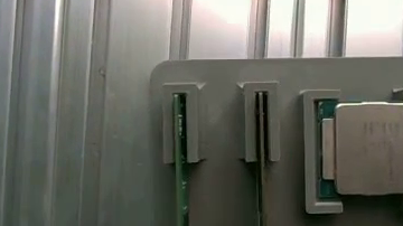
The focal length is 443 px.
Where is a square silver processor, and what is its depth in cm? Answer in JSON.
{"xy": [374, 148], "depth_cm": 20.3}
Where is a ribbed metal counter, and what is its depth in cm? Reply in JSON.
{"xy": [2, 142], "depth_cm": 22.4}
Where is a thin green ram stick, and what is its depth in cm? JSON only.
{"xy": [261, 198], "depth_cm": 20.7}
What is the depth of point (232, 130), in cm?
21.6
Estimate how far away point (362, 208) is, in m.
0.22
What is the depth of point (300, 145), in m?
0.21
